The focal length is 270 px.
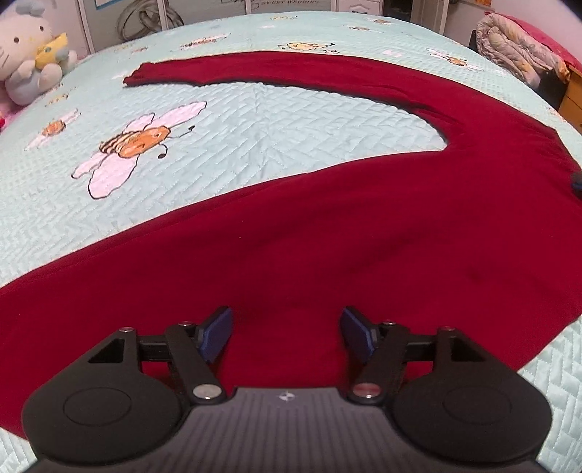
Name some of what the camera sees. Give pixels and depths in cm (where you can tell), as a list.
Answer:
- white plush cat (28, 54)
- rolled blanket (516, 50)
- light blue quilted bed (254, 123): 28.4 cm

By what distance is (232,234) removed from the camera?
7.18 inches

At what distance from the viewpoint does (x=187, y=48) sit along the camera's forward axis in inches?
22.64

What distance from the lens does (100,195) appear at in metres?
0.231

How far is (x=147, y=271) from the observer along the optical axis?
0.557ft

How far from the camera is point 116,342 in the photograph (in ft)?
0.272

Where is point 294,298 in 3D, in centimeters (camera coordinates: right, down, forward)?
(0.5, 3.1, 16.0)

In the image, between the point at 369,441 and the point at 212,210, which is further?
the point at 212,210

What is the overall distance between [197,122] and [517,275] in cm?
37.3

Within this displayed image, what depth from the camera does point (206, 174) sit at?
237 mm

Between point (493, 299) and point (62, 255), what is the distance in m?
0.361

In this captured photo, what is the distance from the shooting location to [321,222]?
18.7cm

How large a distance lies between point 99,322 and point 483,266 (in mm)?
281

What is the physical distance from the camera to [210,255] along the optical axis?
0.576ft

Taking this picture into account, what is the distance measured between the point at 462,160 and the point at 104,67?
104.6cm

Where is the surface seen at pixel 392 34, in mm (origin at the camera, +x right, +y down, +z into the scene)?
(385, -769, 695)

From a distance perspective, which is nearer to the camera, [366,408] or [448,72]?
[366,408]
